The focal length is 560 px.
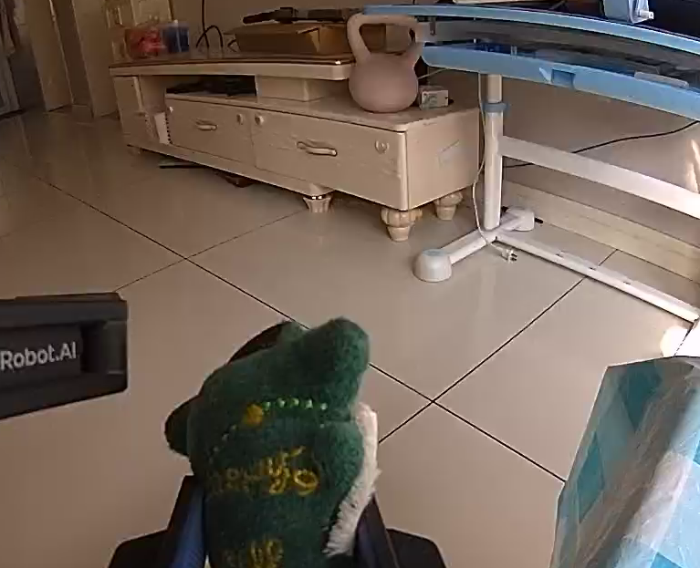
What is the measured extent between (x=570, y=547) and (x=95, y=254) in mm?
1427

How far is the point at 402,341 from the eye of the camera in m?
1.03

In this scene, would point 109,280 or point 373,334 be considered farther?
point 109,280

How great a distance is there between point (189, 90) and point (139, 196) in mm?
432

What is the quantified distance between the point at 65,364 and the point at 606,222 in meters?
1.44

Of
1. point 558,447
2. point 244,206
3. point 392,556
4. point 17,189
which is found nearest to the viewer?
point 392,556

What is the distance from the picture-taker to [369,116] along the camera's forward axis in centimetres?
130.5

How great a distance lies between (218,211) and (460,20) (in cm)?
97.1

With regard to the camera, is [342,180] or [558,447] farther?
[342,180]

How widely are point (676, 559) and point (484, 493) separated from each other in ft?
1.90

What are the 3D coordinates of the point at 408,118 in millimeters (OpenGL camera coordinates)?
(141, 386, -1261)

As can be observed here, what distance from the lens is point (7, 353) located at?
0.265ft

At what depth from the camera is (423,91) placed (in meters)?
1.34

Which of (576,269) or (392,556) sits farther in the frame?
(576,269)

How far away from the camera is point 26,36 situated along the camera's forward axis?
3984mm

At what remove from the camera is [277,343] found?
0.380 ft

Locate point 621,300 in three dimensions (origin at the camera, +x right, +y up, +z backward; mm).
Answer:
(599, -20, -1131)

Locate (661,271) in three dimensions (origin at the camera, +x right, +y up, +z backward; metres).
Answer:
(0.765, 0.053, -1.228)

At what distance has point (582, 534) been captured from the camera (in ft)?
1.27

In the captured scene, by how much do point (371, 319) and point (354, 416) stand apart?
1.00 m

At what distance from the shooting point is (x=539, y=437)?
0.80 meters

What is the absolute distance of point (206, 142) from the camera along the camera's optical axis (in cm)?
184.4

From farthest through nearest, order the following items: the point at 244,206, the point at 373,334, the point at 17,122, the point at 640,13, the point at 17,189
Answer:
the point at 17,122 > the point at 17,189 > the point at 244,206 > the point at 373,334 > the point at 640,13
